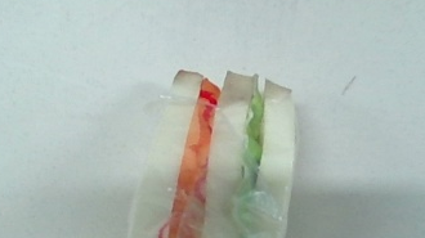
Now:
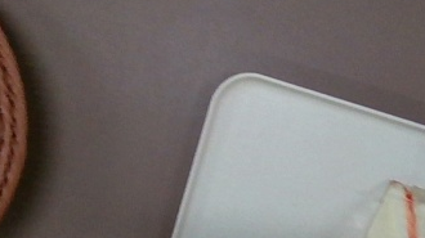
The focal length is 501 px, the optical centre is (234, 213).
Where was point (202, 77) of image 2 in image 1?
out of view
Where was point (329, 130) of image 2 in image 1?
out of view
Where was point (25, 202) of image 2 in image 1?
out of view
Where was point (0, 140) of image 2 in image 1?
out of view
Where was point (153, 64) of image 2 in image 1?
out of view
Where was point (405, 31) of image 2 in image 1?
out of view
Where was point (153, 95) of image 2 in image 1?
out of view
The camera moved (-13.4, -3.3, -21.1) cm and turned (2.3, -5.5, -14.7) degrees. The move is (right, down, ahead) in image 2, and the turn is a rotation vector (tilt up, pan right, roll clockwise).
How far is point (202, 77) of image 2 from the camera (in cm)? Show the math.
Same point in image 1: out of view, so can't triangulate
Depth by eye ≈ 43.3 cm
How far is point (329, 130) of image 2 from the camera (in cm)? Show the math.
Same point in image 1: out of view, so can't triangulate
Depth by eye ≈ 43.0 cm
